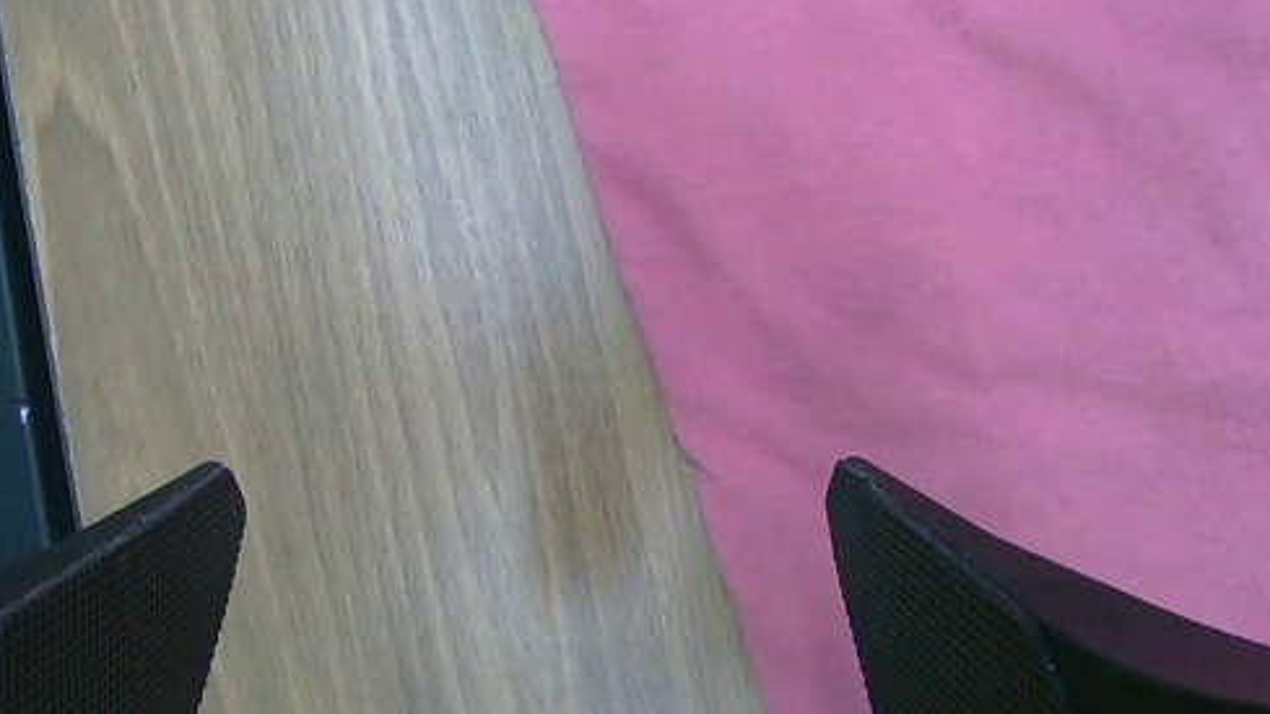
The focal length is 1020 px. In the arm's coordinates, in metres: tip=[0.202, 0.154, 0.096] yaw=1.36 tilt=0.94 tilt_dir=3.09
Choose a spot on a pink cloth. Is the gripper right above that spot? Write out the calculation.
Pink cloth: pixel (972, 48)
Spot straight below the gripper: (618, 455)
Error right in the picture ≈ 0.079 m
Error up in the picture ≈ 0.086 m
Picture right, in the arm's axes = (cos(yaw), sin(yaw)) = (cos(1.36), sin(1.36)) = (0.209, 0.978)
Picture up, in the arm's axes = (-sin(yaw), cos(yaw)) = (-0.978, 0.209)
Move = error right × picture right + error up × picture up = 0.079 × (0.209, 0.978) + 0.086 × (-0.978, 0.209) = (-0.068, 0.095) m
New position = tip + move = (0.202, 0.154) + (-0.068, 0.095) = (0.134, 0.249) m
Distance to move = √((-0.068)² + 0.095²) = 0.117 m
Lined up (within 0.02 m)? 0.117 ≥ 0.02, so no
